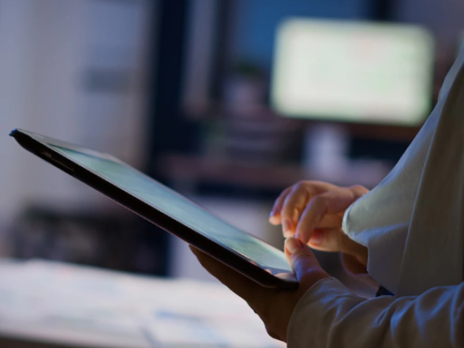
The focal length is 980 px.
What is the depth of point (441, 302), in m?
0.670
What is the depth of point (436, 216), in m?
0.692
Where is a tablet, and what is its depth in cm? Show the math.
Pixel: (166, 209)
Opposite edges: (15, 129), (295, 280)
Span in the image = sqrt((295 - 15)^2 + (280 - 129)^2) = 318 px
Real span: about 23.4 cm
Depth = focal length * real span / span in the image = 980 * 23.4 / 318 = 72.1 cm
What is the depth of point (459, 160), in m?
0.688
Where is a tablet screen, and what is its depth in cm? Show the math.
Pixel: (179, 208)
Opposite edges: (49, 143), (291, 270)
Span in the image = sqrt((291 - 49)^2 + (270 - 143)^2) = 273 px
Real span: about 21.0 cm
Depth = focal length * real span / span in the image = 980 * 21.0 / 273 = 75.4 cm
